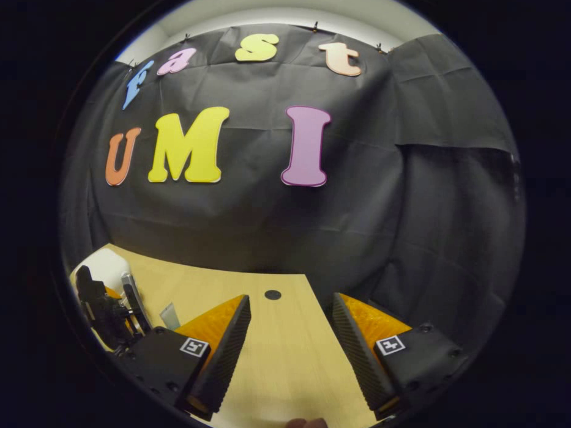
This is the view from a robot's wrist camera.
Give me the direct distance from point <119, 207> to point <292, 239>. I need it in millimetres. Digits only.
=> 787
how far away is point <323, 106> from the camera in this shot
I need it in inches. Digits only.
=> 27.2
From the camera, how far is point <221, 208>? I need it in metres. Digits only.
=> 0.705
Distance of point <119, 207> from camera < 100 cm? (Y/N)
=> Y
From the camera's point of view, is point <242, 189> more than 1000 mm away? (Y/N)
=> N
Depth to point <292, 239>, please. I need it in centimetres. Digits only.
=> 76.3
